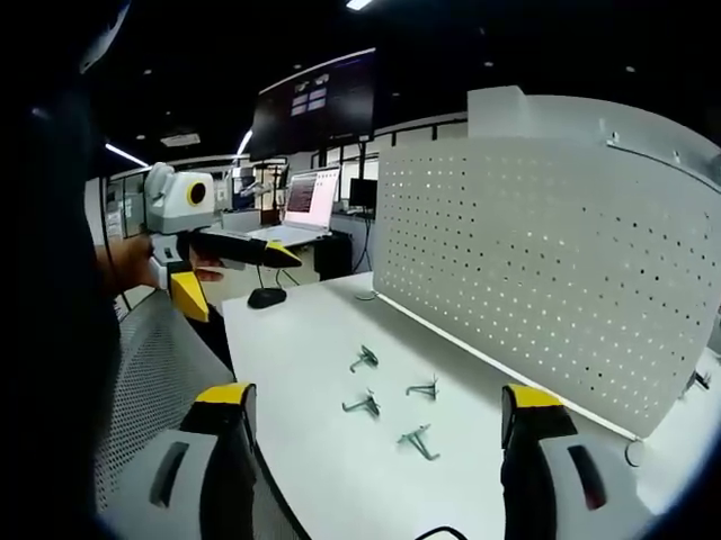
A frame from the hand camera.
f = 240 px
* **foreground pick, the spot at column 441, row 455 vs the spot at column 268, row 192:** The spot at column 441, row 455.
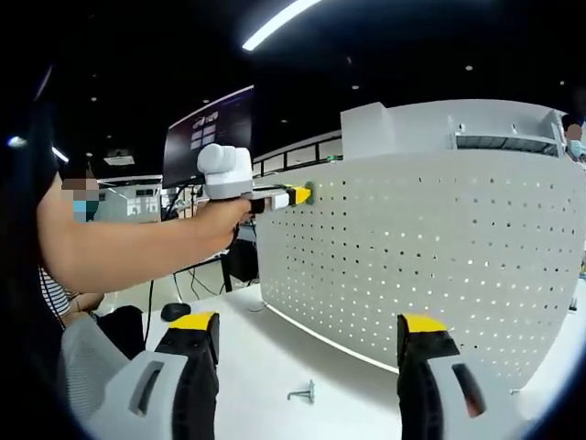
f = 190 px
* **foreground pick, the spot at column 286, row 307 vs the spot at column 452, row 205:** The spot at column 452, row 205.
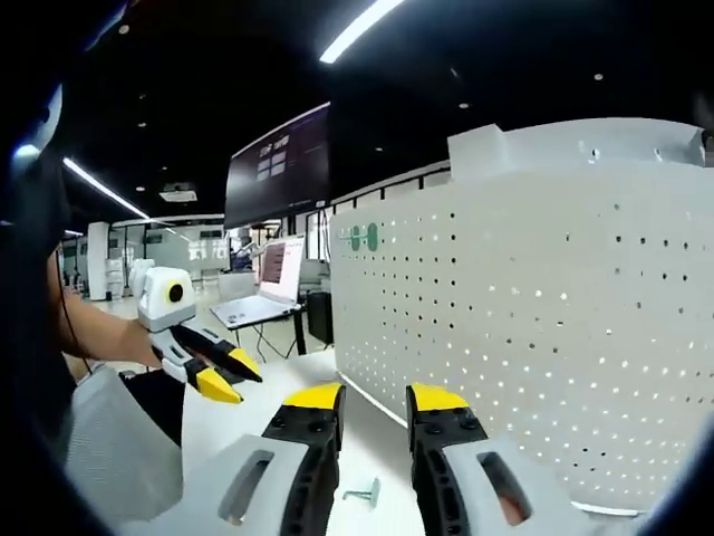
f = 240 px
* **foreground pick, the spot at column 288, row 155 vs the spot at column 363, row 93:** The spot at column 288, row 155.
